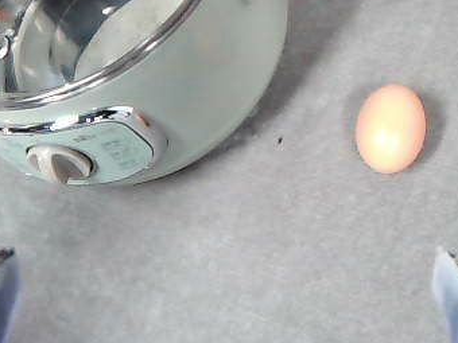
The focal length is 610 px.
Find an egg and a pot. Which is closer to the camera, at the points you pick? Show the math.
Egg: at (389, 123), depth ≈ 37.3 cm
Pot: at (103, 42), depth ≈ 49.7 cm
Comparison: 37.3 < 49.7
Answer: egg
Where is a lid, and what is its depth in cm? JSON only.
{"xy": [22, 19], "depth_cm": 46.1}
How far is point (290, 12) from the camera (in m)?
0.476
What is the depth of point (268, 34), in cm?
40.1
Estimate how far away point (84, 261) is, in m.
0.440
